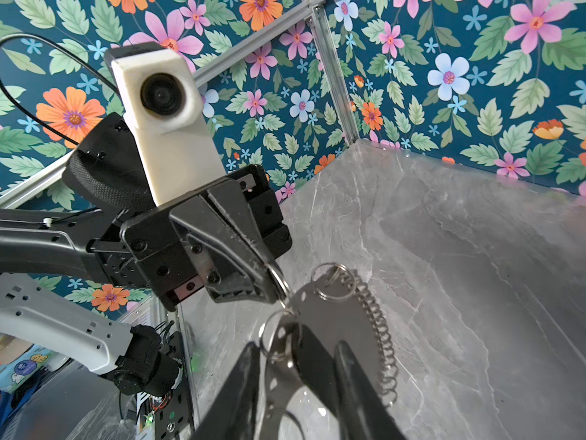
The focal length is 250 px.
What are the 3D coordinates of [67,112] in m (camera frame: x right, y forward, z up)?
(-0.481, 0.523, 0.216)

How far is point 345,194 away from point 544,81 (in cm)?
41.3

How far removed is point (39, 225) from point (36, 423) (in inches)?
26.96

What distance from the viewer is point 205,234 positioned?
0.422 ft

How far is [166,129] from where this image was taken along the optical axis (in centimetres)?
13.8

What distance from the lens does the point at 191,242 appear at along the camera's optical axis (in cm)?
14.5

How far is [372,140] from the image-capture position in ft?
2.674

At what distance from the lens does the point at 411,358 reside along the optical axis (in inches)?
14.48

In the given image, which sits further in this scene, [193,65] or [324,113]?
[324,113]

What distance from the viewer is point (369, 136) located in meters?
0.814

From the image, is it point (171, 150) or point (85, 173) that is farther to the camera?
point (85, 173)

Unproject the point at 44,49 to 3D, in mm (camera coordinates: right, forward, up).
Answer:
(-485, 474, 311)

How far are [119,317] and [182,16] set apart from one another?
2.572 ft

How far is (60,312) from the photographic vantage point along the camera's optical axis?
0.359m

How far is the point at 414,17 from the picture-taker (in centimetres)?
47.6

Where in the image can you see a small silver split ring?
(278,277)

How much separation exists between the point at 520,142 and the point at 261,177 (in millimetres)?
532
